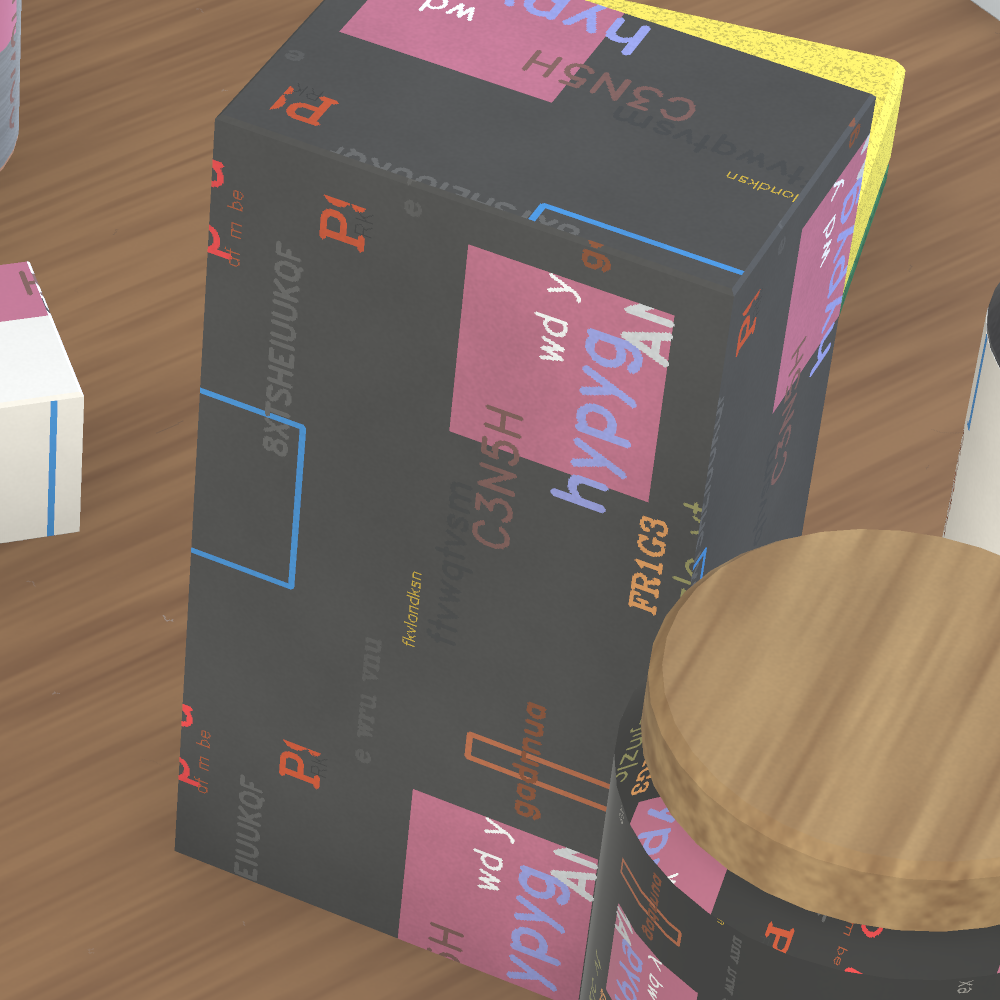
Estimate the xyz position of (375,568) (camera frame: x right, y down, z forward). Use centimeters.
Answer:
(-2.2, 1.2, 80.6)

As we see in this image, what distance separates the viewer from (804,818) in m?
0.686

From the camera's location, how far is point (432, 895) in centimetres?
85.0

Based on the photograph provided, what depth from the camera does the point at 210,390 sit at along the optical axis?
2.620 ft

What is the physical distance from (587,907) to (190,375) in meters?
0.202

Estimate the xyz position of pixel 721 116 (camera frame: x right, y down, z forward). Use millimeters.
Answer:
(38, -66, 773)

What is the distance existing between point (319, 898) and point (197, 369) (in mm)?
165

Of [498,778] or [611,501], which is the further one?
[498,778]

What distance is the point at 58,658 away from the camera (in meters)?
0.913

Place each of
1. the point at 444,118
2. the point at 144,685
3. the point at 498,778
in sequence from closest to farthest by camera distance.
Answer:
the point at 444,118, the point at 498,778, the point at 144,685

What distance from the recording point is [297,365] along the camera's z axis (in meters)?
0.786

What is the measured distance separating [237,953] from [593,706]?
9.7cm

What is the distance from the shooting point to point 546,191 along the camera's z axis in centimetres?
75.3

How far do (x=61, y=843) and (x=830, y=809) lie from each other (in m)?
0.230

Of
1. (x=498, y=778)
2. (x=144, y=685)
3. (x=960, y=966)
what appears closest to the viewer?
(x=960, y=966)

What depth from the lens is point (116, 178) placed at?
3.406 feet

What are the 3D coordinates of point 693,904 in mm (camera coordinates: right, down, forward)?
(30, 63, 700)

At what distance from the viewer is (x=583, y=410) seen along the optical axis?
764mm

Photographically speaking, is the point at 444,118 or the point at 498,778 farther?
the point at 498,778

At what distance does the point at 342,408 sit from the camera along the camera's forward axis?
787 mm

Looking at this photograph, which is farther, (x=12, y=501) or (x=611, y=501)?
(x=12, y=501)

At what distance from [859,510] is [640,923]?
269mm

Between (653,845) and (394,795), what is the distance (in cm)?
13.9
